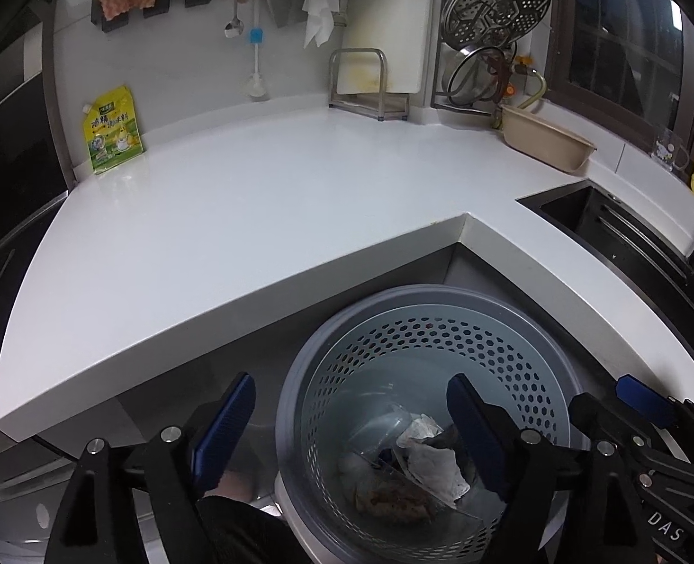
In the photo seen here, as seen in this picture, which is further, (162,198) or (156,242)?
(162,198)

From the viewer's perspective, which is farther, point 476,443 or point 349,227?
point 349,227

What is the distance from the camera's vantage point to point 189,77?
1.486ft

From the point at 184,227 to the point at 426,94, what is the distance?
572 mm

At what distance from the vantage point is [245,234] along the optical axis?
22.3cm

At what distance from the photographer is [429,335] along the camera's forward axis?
0.309 meters

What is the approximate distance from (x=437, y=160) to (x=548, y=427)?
0.364 metres

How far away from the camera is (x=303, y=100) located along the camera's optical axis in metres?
0.642

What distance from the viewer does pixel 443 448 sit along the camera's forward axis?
0.346 m

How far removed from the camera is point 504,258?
0.244 meters

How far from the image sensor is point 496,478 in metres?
0.058

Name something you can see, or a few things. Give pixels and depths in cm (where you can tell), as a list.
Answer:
- beige basin (546, 140): 42.1 cm
- crumpled white tissue (434, 465): 32.9 cm
- white desk (256, 219): 24.0 cm
- snack wrapper (393, 501): 29.7 cm
- perforated grey trash bin (532, 361): 24.5 cm
- yellow-green pouch (112, 130)

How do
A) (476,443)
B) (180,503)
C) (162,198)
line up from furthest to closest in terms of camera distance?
(162,198), (476,443), (180,503)

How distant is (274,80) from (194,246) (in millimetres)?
589

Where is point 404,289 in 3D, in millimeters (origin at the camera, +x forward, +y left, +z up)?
(269, -54, -7)

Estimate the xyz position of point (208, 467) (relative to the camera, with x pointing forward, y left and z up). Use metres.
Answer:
(0.061, 0.038, -0.050)

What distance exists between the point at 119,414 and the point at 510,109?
87.0cm

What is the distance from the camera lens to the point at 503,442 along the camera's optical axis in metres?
0.064
